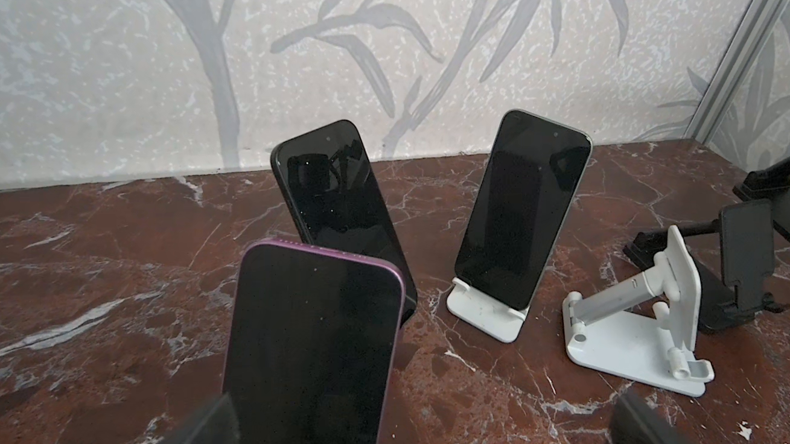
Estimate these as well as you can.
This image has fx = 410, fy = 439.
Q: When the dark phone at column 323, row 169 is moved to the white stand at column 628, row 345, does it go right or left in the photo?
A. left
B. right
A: B. right
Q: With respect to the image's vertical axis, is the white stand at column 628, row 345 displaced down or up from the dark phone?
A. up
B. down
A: B. down
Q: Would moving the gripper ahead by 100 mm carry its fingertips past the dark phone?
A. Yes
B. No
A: B. No
